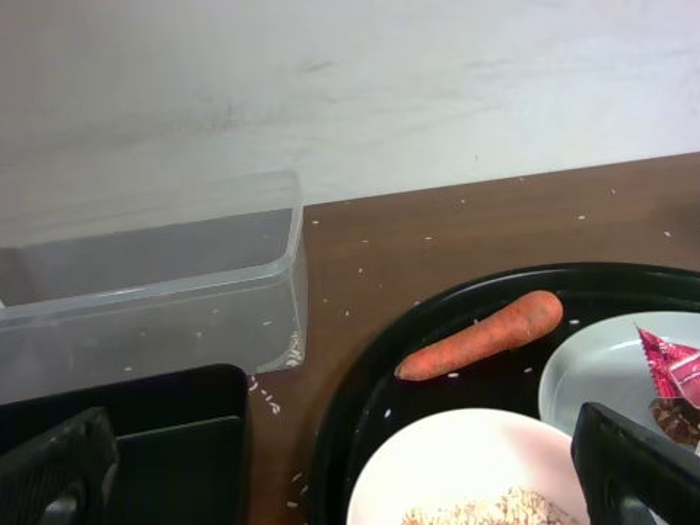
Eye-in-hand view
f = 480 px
Along the viewing direction, how far away is the point at (410, 401), in mm?
=> I'd say 313 mm.
How far away from the viewer does the point at (166, 149) sit, in mm?
=> The camera is 597 mm from the point at (166, 149).
Judging by depth only, is the point at (423, 426) nearer to the viewer than the point at (134, 234)? Yes or no?
=> yes
Which is at a greater distance from the camera, the point at (635, 89) or the point at (382, 295)?
=> The more distant is the point at (635, 89).
